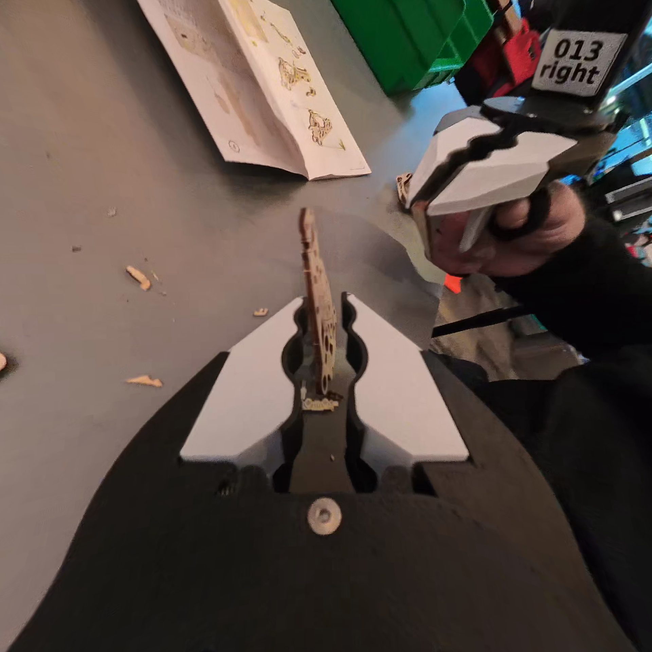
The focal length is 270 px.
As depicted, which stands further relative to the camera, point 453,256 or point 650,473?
point 453,256

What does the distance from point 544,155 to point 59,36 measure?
0.240 metres

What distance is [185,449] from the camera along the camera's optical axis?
0.210 ft

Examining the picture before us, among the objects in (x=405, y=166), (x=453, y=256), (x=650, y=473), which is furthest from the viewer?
(x=405, y=166)

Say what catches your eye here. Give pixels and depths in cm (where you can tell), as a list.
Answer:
- grey table (106,141): 13.0 cm
- instruction booklet (268,88)

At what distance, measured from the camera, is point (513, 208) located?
0.164 metres

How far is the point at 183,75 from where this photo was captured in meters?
0.137

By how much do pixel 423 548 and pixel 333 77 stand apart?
14.56 inches

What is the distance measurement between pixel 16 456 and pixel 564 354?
112.37 inches

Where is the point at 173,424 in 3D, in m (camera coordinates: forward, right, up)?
(0.070, -0.039, -0.025)

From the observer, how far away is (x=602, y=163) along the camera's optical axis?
3.585 m

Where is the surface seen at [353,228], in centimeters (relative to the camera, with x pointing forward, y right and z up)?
(23.3, 2.3, 8.3)

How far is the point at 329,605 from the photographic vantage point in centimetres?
4.0

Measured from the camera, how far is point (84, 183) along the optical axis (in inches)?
4.74

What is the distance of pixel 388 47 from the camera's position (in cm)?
31.3

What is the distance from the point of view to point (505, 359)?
2185 mm

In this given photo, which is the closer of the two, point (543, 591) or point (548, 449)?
point (543, 591)

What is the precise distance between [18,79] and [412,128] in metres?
0.389
